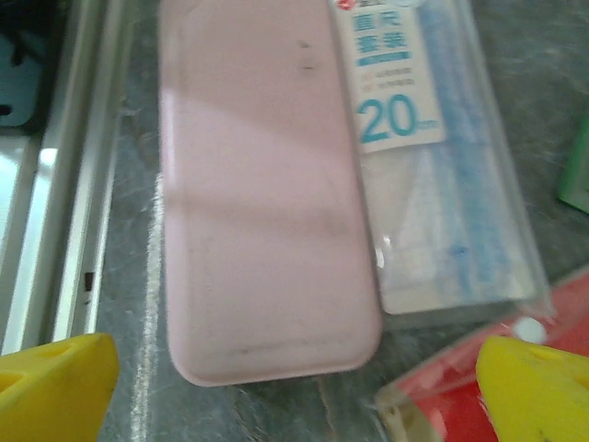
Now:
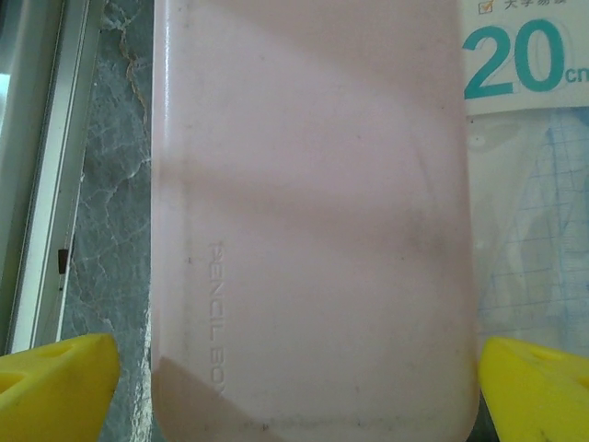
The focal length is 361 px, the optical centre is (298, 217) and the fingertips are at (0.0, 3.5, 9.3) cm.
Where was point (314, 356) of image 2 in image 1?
[272, 304]
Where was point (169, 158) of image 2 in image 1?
[175, 191]
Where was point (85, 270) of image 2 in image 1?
[112, 277]
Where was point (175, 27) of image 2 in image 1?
[175, 113]
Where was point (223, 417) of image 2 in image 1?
[216, 349]
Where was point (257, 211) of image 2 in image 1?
[231, 218]
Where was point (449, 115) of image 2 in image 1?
[342, 152]
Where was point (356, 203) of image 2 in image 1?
[291, 208]
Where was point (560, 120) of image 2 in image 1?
[418, 152]
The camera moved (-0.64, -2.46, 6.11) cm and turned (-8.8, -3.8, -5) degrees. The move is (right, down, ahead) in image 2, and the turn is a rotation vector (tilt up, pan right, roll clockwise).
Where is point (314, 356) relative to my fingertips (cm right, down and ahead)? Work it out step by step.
In image 1: (272, 304)
Lens distortion: small
With the camera's turn undone = (272, 304) rotated by (8.8, 3.8, 5) degrees = (291, 245)
Shift in y = 245 − 356 = -111 px
Pixels from centre = 245 − 217 = 28 px
Depth = (focal length × move down − pixels from centre × move ahead) ÷ shift = (361 × (-2.46) − 28 × 6.11) ÷ (-111) = (-888.06 − 171.08) ÷ (-111) = -1059.14 ÷ (-111) = 9.5 cm
Right of the camera = (x − centre x) × depth ÷ focal length = (314 − 298) × 9.5 ÷ 361 = 0.4 cm
Down from the camera = (y − centre y) × depth ÷ focal length = (356 − 217) × 9.5 ÷ 361 = 3.7 cm
From the fingertips = (right, down, depth) − fingertips = (0.4, 3.7, 9.5) − (0.0, 3.5, 9.3) = (0.4, 0.2, 0.2) cm
Would the fingertips close on that exact spot? yes
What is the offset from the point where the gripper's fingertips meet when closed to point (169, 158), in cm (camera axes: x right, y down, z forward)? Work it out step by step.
In image 1: (175, 191)
Lens distortion: small
With the camera's turn undone = (175, 191) rotated by (8.8, 3.8, 5) degrees = (204, 126)
Shift in x = 204 − 169 = 35 px
Pixels from centre = 204 − 298 = -94 px
Depth = (focal length × move right − pixels from centre × move ahead) ÷ shift = (361 × (-0.64) − (-94) × 6.11) ÷ 35 = (-231.04 − (-574.34)) ÷ 35 = 343.3 ÷ 35 = 9.8 cm
Right of the camera = (x − centre x) × depth ÷ focal length = (169 − 298) × 9.8 ÷ 361 = -3.5 cm
Down from the camera = (y − centre y) × depth ÷ focal length = (158 − 217) × 9.8 ÷ 361 = -1.6 cm
From the fingertips = (right, down, depth) − fingertips = (-3.5, -1.6, 9.8) − (0.0, 3.5, 9.3) = (-3.5, -5.1, 0.5) cm
Would the fingertips close on that exact spot? no
